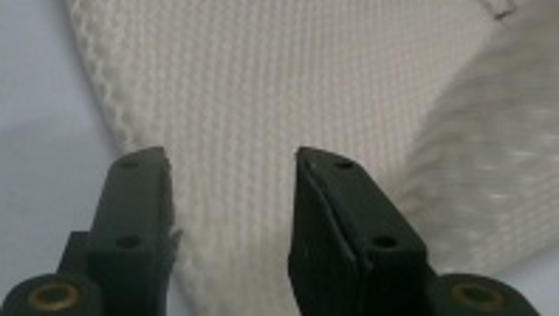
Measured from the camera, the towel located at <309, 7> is 21.4 centimeters away.
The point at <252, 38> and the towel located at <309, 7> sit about 3.4 centimeters from each other.
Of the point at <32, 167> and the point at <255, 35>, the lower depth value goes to the point at <32, 167>.
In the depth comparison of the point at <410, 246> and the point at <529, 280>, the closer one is the point at <410, 246>.
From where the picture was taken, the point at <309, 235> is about 9.6 centimeters away.
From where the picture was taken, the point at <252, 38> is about 19.0 centimeters away.
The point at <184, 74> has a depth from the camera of 16.8 centimeters.
